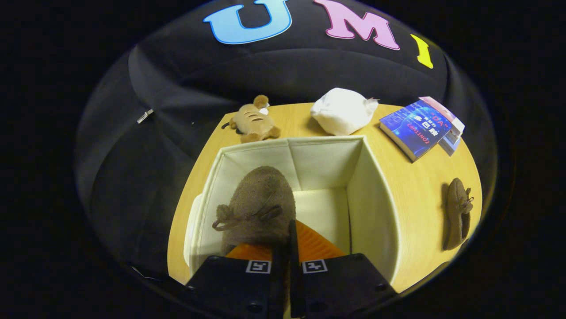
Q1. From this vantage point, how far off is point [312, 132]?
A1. around 41.8cm

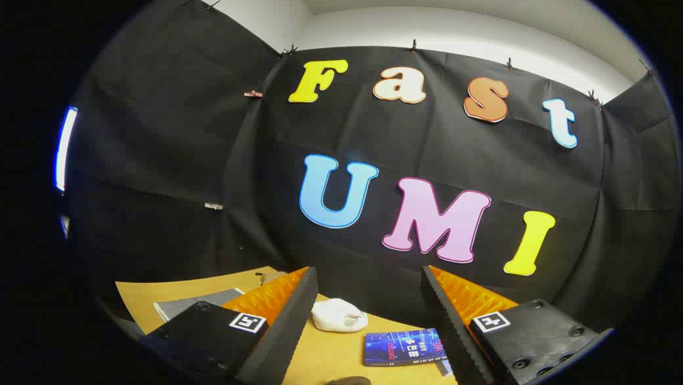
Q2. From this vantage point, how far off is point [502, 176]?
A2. around 64.6cm

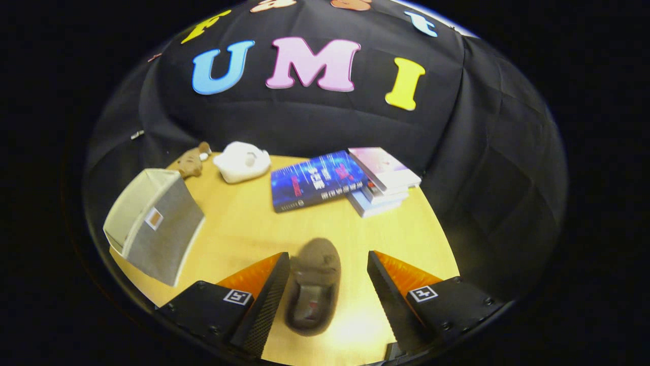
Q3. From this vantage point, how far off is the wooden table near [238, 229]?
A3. around 36.9cm

